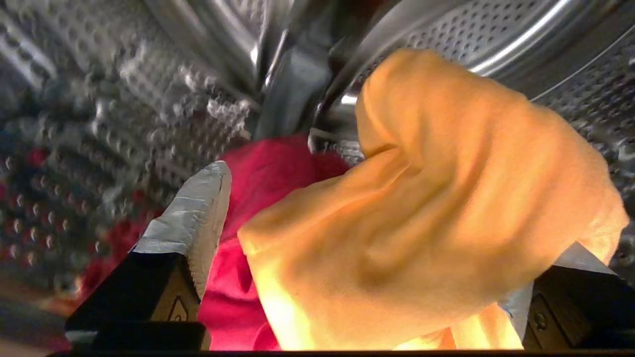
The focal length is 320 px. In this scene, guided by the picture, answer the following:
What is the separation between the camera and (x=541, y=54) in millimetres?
369

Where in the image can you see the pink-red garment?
(267, 173)

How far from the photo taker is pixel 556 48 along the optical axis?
358mm

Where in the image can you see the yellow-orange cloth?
[421,208]

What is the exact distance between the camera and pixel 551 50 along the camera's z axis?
0.362 meters
